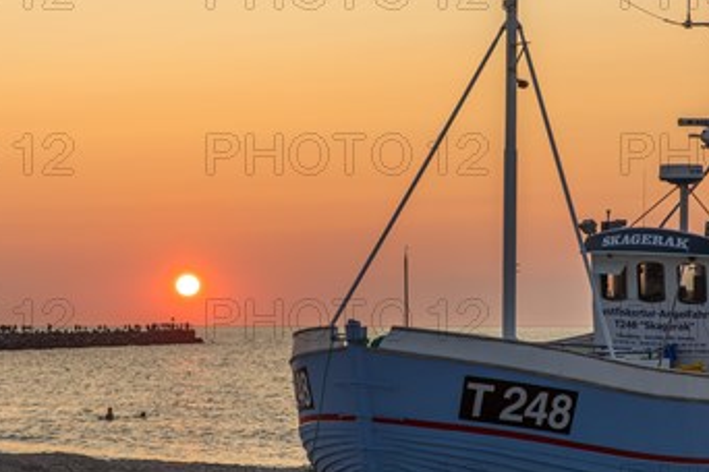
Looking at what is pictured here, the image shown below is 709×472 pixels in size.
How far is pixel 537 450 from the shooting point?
20.0 metres

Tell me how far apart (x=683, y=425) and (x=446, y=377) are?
3.59 meters

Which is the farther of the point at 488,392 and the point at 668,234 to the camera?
the point at 668,234

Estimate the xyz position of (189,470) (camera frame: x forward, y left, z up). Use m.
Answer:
(43.38, 4.48, -6.41)

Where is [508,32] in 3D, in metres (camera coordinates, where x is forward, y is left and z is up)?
(22.32, -2.19, 2.89)

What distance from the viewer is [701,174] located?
90.1ft

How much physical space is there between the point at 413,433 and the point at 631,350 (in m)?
7.12

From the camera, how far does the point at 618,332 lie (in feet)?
86.6

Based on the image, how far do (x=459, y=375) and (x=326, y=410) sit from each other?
2.31m

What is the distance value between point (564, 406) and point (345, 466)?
3.27 metres

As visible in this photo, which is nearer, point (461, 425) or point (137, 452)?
point (461, 425)

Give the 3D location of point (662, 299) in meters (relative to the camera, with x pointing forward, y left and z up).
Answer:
(26.08, -5.10, -1.05)

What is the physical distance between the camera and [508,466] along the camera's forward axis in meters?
20.0

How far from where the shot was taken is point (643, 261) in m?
26.1

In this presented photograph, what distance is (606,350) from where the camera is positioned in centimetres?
2588

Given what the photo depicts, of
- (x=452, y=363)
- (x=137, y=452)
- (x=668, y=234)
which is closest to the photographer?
(x=452, y=363)

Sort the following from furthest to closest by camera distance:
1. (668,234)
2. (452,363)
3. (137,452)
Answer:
(137,452)
(668,234)
(452,363)

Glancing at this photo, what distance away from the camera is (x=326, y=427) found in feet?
70.3

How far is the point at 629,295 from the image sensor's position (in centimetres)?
2624

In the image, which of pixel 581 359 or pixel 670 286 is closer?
pixel 581 359

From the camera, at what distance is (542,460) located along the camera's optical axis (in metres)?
20.0

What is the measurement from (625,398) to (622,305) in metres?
6.19

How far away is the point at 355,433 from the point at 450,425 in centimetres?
142
